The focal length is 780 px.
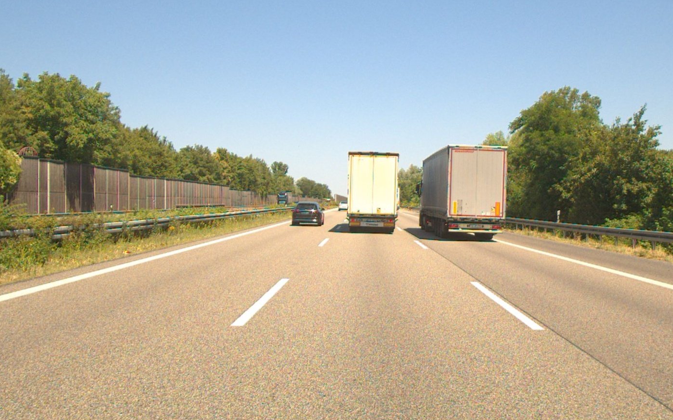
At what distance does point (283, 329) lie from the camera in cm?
950

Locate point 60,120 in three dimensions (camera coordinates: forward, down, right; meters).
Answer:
(75.09, -8.05, -25.86)

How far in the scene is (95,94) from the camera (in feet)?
264

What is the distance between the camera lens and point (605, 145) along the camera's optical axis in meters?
38.6

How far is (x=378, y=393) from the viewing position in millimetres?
6291

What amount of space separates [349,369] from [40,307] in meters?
5.94

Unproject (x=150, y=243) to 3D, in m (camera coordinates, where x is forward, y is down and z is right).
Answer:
(25.37, 1.03, -5.91)

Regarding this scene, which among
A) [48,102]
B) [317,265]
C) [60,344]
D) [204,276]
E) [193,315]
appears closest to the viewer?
[60,344]

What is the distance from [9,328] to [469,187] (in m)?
24.9

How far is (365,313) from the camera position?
35.5 ft

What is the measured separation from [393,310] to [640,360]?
13.8 ft

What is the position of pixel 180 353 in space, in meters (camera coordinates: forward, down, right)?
(7.99, 1.37, -1.56)

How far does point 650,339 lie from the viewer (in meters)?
8.81

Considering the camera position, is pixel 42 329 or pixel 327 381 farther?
pixel 42 329

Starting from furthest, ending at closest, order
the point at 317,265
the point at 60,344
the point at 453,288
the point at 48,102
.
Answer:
the point at 48,102 → the point at 317,265 → the point at 453,288 → the point at 60,344

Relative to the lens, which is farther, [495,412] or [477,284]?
[477,284]

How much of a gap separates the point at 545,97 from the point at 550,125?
261 cm

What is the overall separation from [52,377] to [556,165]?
150 ft

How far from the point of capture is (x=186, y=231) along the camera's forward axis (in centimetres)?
3548

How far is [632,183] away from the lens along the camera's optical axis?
124 feet

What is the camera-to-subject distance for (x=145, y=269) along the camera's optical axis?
17728mm

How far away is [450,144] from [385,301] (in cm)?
2209

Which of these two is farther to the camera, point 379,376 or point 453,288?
point 453,288
